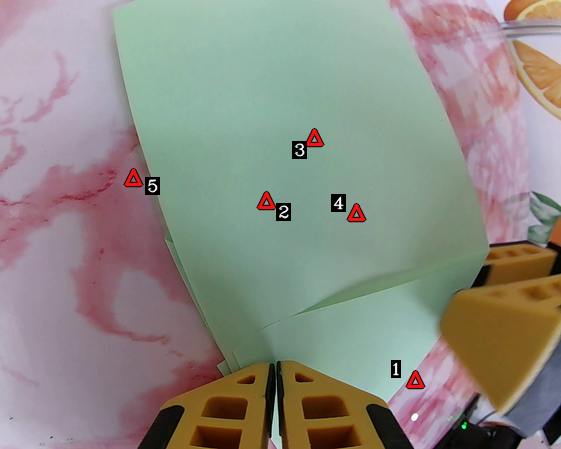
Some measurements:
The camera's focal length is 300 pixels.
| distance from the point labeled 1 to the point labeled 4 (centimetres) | 14.4 |
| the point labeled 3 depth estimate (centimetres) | 8.7 |
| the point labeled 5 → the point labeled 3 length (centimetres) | 5.3 |
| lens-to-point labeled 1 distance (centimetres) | 16.1 |
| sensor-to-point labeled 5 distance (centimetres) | 6.5 |
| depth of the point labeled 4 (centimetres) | 9.5 |
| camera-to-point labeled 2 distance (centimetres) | 8.1 |
